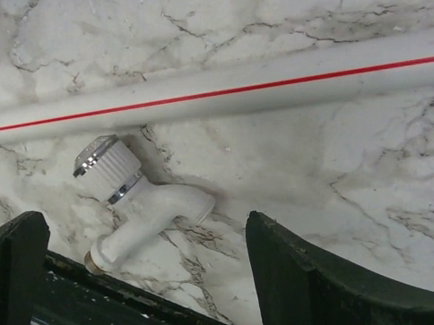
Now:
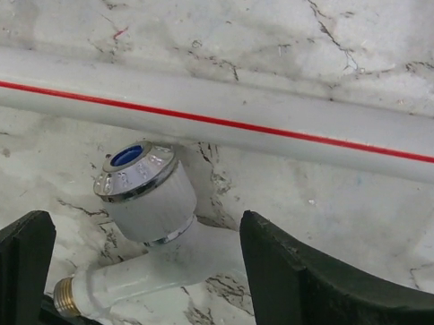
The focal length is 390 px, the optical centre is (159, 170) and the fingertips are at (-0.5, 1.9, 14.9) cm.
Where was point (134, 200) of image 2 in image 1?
[88, 171]
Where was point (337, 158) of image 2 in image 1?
[223, 107]
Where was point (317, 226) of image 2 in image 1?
[240, 167]
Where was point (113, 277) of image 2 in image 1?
[112, 237]
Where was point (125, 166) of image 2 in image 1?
[82, 152]
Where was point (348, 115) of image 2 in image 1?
[213, 75]
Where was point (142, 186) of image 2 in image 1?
[89, 161]
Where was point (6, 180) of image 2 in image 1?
[48, 190]
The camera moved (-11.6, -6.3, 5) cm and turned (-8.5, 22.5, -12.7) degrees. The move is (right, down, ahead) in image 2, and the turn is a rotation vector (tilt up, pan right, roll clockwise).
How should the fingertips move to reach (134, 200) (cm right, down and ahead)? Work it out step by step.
In image 1: (88, 171)
Lens distortion: small
Without the rotation = (88, 171) rotated by (8.5, -22.5, 12.7) degrees = (-85, 70)
Parallax in x = -85 - 134 = -219 px
Pixels from centre = -85 - 159 = -244 px
Depth = (focal length * move right - pixels from centre * move ahead) / parallax = (390 * (-11.6) - (-244) * 5) / (-219) = (-4524 - (-1220)) / (-219) = -3304 / (-219) = 15.1 cm
Right of the camera = (x - centre x) * depth / focal length = (134 - 159) * 15.1 / 390 = -1.0 cm
Down from the camera = (y - centre y) * depth / focal length = (200 - 170) * 15.1 / 390 = 1.2 cm
Offset = (right, down, depth) - fingertips = (-1.0, 1.2, 15.1) - (-0.5, 1.9, 14.9) = (-0.5, -0.7, 0.2) cm
Is that point where the fingertips would close? maybe
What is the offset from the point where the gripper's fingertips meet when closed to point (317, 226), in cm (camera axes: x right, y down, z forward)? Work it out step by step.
In image 1: (240, 167)
Lens distortion: small
Without the rotation = (240, 167) rotated by (8.5, -22.5, 12.7) degrees = (91, 109)
Parallax in x = 91 - 317 = -226 px
Pixels from centre = 91 - 159 = -68 px
Depth = (focal length * move right - pixels from centre * move ahead) / parallax = (390 * (-11.6) - (-68) * 5) / (-226) = (-4524 - (-340)) / (-226) = -4184 / (-226) = 18.5 cm
Right of the camera = (x - centre x) * depth / focal length = (317 - 159) * 18.5 / 390 = 7.5 cm
Down from the camera = (y - centre y) * depth / focal length = (226 - 170) * 18.5 / 390 = 2.7 cm
Offset = (right, down, depth) - fingertips = (7.5, 2.7, 18.5) - (-0.5, 1.9, 14.9) = (8.0, 0.8, 3.6) cm
Is that point where the fingertips would close? no
